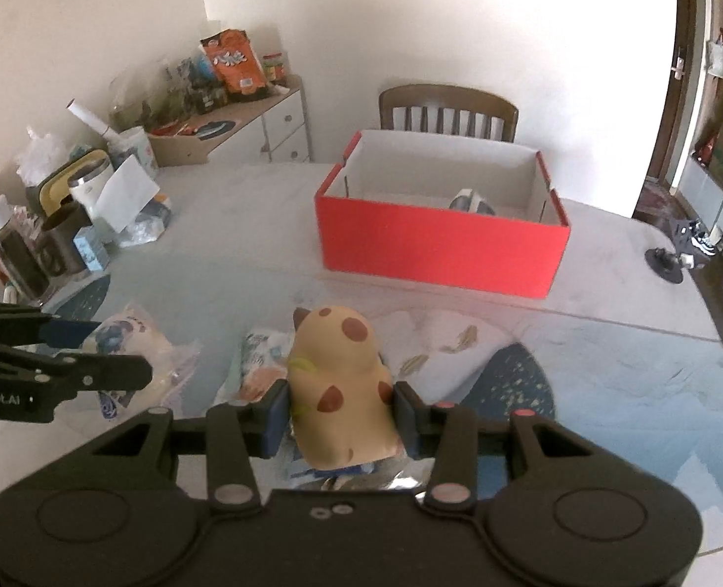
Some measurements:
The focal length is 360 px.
distance from camera to point (x=568, y=548): 1.5 in.
point (x=57, y=301) camera depth: 17.8 in.
lens-to-point (x=276, y=363) distance: 14.0 in.
dist point (x=113, y=360) to point (x=568, y=548): 6.8 in.
camera depth of point (x=413, y=86): 41.0 in.
sensor-to-point (x=507, y=251) distance: 14.7 in.
point (x=273, y=141) distance from lens: 41.1 in.
